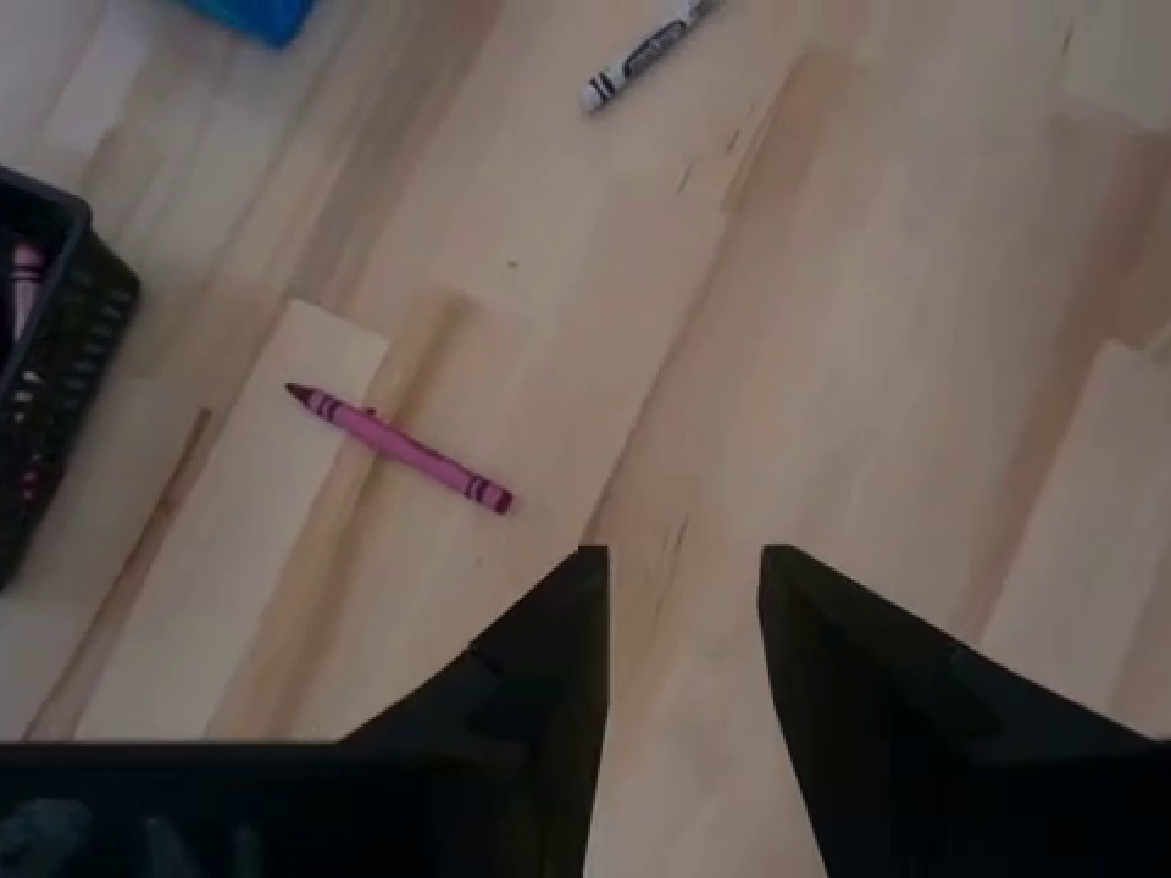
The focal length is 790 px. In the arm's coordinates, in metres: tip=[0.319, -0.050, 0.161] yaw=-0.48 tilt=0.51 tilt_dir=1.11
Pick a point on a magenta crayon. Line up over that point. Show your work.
Magenta crayon: pixel (359, 423)
Where the gripper would land: (658, 581)
Offset right in the image: about -0.106 m
Offset up in the image: about 0.056 m
Image right, in the arm's axes = (cos(yaw), sin(yaw)) = (cos(-0.48), sin(-0.48)) = (0.887, -0.462)
Image up, in the arm's axes = (-sin(yaw), cos(yaw)) = (0.462, 0.887)
Move = offset right * image right + offset up * image up = -0.106 * (0.887, -0.462) + 0.056 * (0.462, 0.887) = (-0.068, 0.099) m
New position = tip + move = (0.319, -0.050) + (-0.068, 0.099) = (0.251, 0.049) m
Distance to move = sqrt((-0.068)^2 + 0.099^2) = 0.120 m
Lined up before the move (within 0.02 m)? 0.120 >= 0.02, so no
